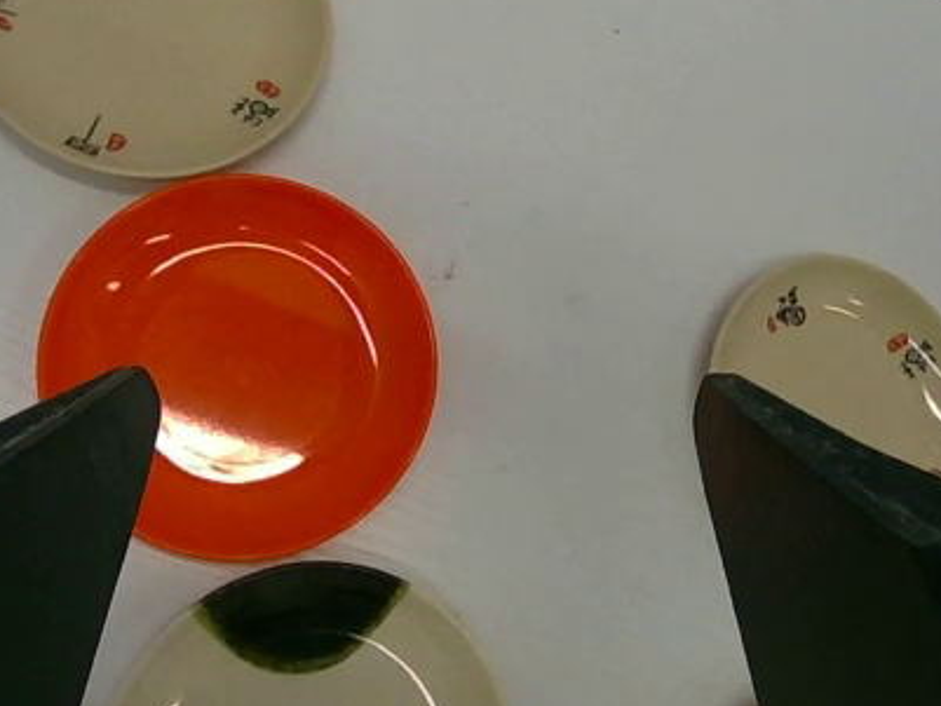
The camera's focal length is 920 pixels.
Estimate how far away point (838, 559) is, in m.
0.094
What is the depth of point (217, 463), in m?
0.353
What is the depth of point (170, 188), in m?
0.366
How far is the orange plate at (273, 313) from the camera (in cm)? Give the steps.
Real size ≈ 15.2 cm
Opposite edges: (135, 201), (356, 519)
Size in the image = √((356 − 135)² + (519 − 201)²) = 387 px
Distance = focal length × real size / size in the image = 920 × 15.2 / 387 = 36.1 cm
